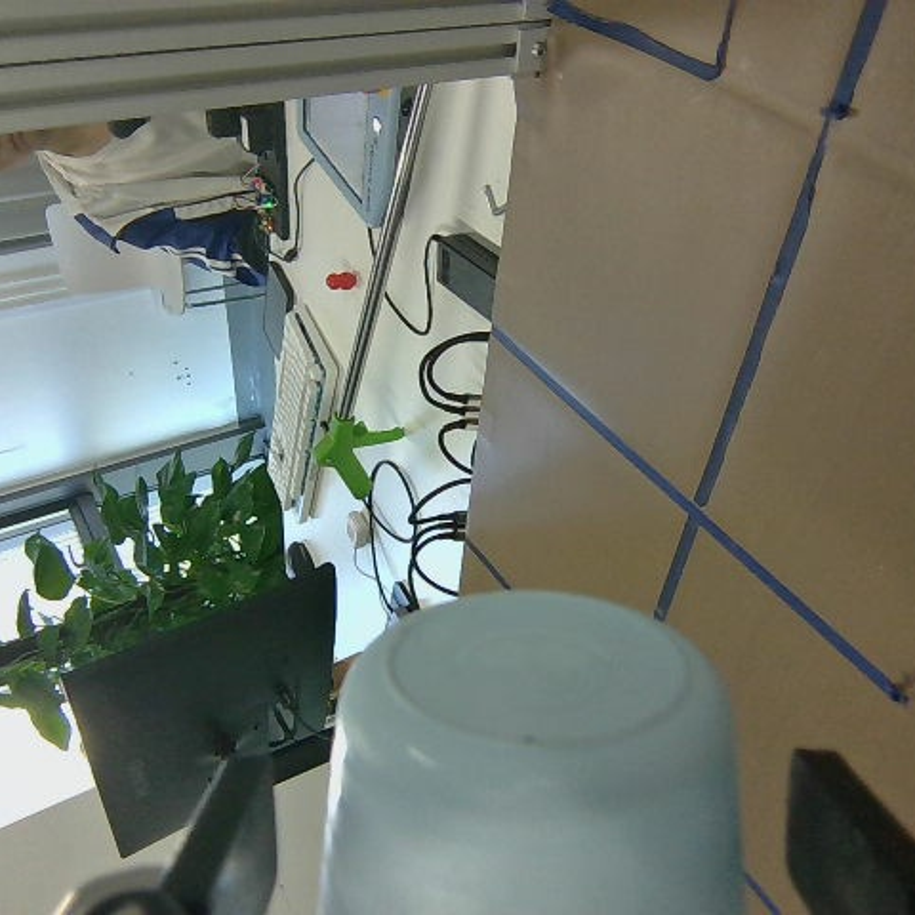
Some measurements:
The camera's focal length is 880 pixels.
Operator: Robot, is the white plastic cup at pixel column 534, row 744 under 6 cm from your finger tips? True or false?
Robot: True
